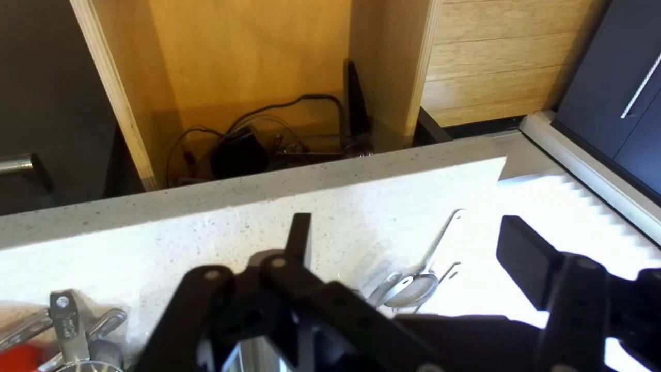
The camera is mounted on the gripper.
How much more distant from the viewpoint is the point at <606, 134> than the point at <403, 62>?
35.0 cm
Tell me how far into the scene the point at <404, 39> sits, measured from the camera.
34.2 cm
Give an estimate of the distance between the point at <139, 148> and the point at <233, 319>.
24.3 cm
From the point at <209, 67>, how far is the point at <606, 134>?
70.8 cm
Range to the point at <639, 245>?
65.9 cm
